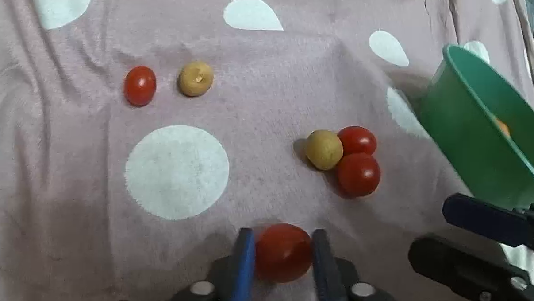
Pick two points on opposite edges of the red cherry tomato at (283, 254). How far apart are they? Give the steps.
Physical span ≈ 2.9 cm
Edges: (283, 283), (284, 223)
Span in the image = √((284 - 283)² + (283 - 223)²) = 60 px
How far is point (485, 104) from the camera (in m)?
0.280
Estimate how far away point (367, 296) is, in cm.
7.3
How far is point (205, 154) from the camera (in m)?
0.172
